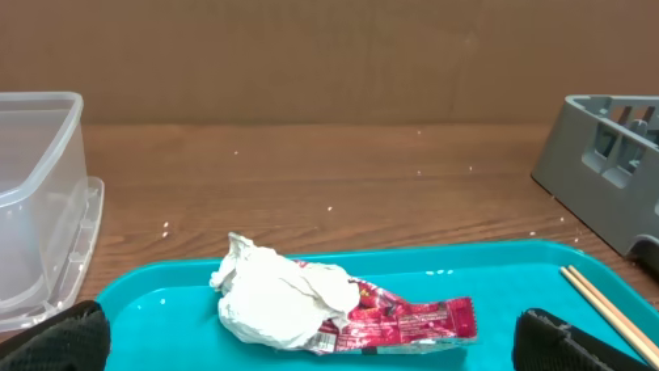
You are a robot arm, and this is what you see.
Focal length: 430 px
Q: In which direction and by how much should the end effector translate sideways to align with the grey dish rack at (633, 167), in centimeters? Round it. Just the number. Use signs: + is right.
A: 31
Q: Tell me the distance between the camera and the grey dish rack. I need it in centimeters. Round it. Just the number.
A: 41
